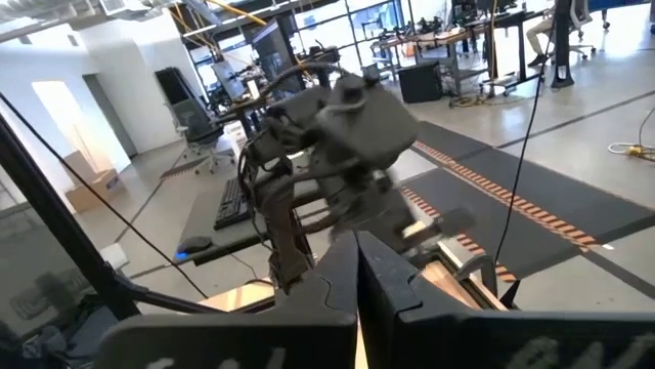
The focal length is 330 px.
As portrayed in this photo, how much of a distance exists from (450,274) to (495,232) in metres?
1.59

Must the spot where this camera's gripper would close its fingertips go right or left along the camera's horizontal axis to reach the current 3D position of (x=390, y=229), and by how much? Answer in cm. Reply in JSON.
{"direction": "right", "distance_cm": 4.9}

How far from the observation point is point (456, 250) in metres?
0.92

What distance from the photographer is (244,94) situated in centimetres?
369.9

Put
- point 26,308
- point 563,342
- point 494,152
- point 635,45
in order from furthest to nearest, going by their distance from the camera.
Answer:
1. point 635,45
2. point 494,152
3. point 26,308
4. point 563,342

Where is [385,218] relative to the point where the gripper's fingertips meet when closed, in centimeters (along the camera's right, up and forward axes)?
(4.5, -1.1, 19.3)

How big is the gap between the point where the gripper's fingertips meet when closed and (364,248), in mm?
17

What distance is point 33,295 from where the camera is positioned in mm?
1609

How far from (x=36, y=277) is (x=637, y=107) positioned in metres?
4.83

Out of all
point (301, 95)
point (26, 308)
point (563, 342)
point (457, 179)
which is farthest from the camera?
point (457, 179)

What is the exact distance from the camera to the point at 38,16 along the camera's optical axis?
15.413 ft

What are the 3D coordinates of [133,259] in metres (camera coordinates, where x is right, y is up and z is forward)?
(-1.863, -0.715, 3.227)

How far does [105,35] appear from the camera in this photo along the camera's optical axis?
226.64 inches

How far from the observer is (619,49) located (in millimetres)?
4896

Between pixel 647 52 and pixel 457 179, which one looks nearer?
pixel 457 179

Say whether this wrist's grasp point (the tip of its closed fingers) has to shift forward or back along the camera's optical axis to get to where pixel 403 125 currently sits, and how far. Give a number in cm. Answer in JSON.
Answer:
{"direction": "forward", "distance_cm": 16.1}

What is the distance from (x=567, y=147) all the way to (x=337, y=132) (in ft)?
11.06

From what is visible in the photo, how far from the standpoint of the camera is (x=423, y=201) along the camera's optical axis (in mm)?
2733

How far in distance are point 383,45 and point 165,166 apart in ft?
14.31

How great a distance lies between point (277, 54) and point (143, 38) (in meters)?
6.09

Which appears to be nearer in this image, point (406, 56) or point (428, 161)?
point (428, 161)

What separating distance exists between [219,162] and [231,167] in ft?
1.50

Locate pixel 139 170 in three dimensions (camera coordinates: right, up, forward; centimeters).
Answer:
(-344.3, 29.5, 616.9)

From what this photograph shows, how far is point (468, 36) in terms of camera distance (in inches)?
187.02

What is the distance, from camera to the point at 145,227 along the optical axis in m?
3.90

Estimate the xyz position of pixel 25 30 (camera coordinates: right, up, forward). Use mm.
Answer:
(-4315, 2251, 4767)

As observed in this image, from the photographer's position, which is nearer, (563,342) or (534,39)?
(563,342)
